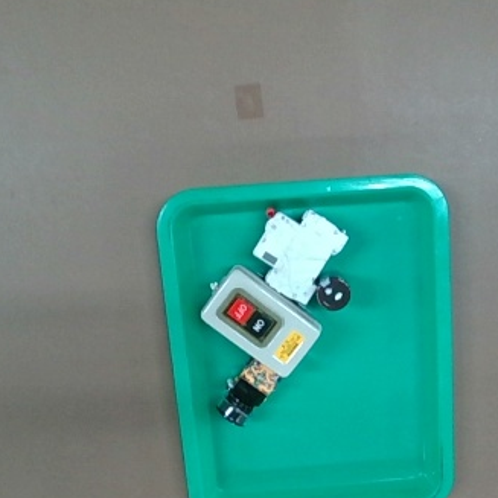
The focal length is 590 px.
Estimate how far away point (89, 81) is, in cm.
52.4
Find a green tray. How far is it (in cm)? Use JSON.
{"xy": [351, 439], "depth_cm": 60.4}
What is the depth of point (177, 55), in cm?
52.2
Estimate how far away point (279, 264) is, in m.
0.528
